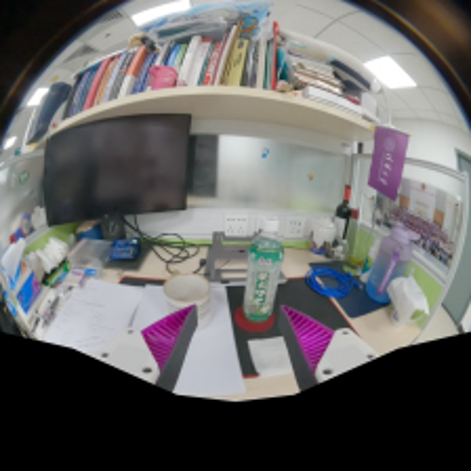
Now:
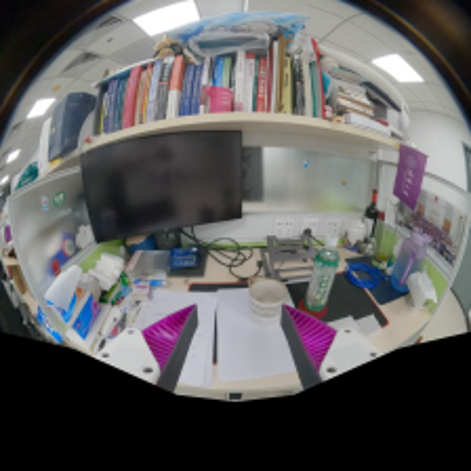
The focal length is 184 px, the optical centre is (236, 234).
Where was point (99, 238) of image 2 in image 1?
[51, 221]
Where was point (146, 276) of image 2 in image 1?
[84, 264]
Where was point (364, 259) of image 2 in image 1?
[333, 264]
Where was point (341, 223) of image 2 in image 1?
[306, 223]
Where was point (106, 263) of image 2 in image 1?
[52, 247]
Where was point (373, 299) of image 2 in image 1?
[341, 311]
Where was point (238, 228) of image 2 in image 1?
[185, 222]
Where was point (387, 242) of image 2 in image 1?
[362, 245]
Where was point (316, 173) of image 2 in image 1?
[277, 164]
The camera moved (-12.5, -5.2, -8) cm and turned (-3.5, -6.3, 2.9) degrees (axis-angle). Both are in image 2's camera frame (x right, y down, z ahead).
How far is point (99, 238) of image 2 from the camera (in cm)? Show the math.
In image 1: (51, 221)
Lens distortion: too large to triangulate
Estimated depth: about 51.6 cm
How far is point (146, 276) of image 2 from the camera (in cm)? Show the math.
In image 1: (84, 264)
Lens distortion: too large to triangulate
Estimated depth: about 56.1 cm
